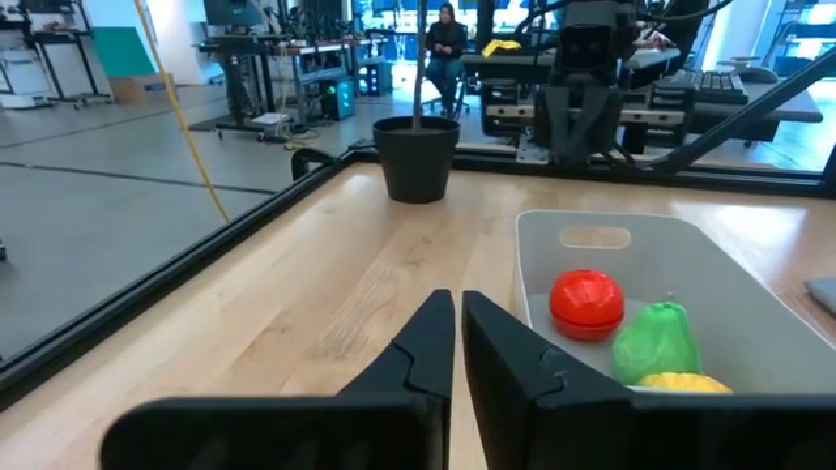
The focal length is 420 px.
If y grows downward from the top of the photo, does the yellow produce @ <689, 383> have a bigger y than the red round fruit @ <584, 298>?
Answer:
yes
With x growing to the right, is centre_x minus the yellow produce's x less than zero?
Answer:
yes
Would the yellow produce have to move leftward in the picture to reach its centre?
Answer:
yes
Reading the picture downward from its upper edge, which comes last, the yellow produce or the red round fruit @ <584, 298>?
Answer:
the yellow produce
